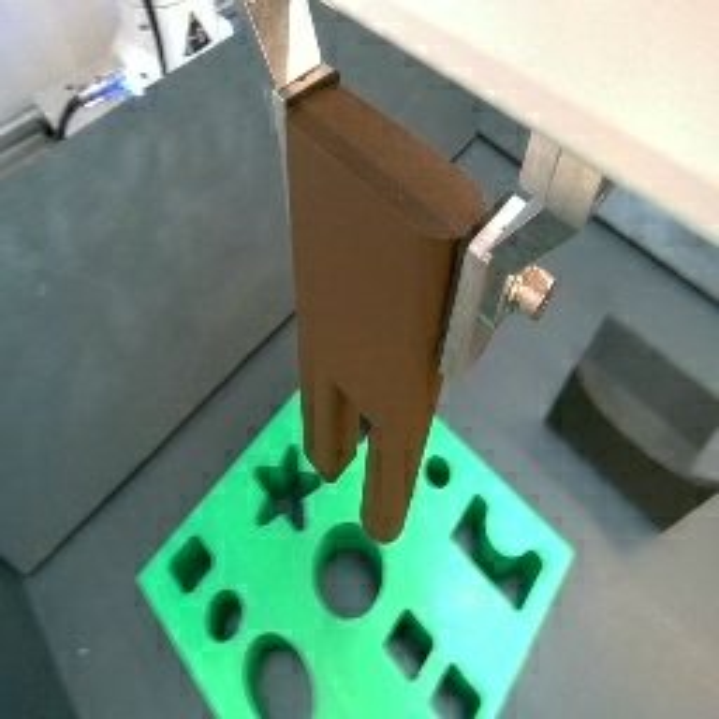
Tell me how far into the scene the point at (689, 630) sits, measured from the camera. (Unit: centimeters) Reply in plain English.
I'd say 35.6 centimeters.
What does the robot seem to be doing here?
Inserting a held peg into a board's holes
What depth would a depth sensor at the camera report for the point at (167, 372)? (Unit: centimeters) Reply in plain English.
It's roughly 42.2 centimeters from the lens.
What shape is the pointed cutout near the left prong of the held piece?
A five-pointed star
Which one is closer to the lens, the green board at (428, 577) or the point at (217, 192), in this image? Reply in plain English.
the green board at (428, 577)
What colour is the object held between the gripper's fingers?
Brown
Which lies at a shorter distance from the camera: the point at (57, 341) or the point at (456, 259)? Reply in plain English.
The point at (456, 259) sits closer.
